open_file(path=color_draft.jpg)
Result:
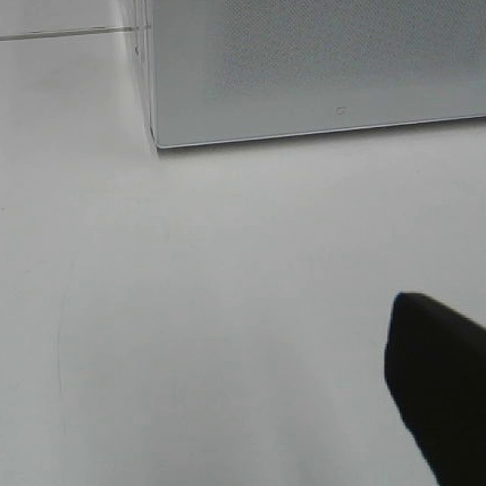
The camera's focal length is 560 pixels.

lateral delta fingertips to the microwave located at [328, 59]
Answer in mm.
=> 143 right
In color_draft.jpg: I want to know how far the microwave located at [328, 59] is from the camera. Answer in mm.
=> 480
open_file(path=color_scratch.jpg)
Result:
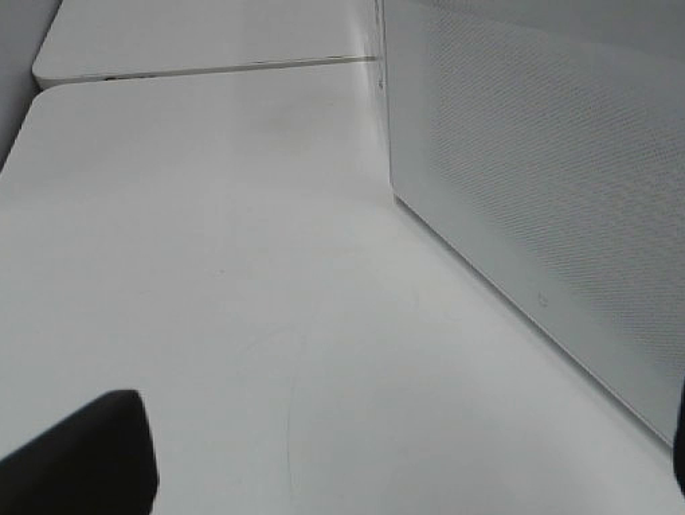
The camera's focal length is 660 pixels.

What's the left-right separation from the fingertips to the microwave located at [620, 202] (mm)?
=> 105 right
